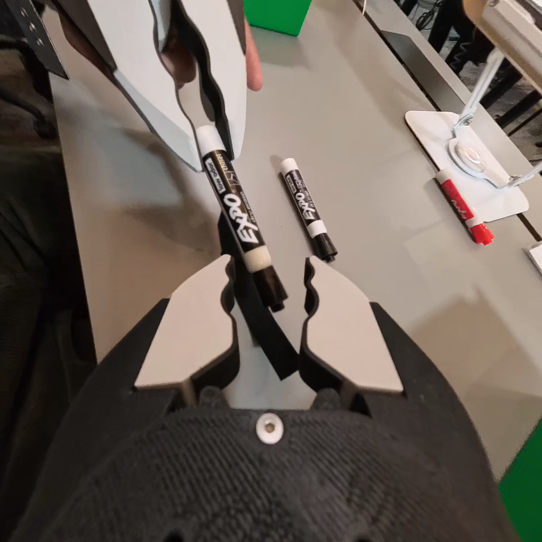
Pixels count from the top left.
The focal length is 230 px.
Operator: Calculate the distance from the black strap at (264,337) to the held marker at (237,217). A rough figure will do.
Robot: 0.10 metres
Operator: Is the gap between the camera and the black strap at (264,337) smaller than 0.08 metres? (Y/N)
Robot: N
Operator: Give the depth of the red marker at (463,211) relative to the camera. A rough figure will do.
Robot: 0.31 metres
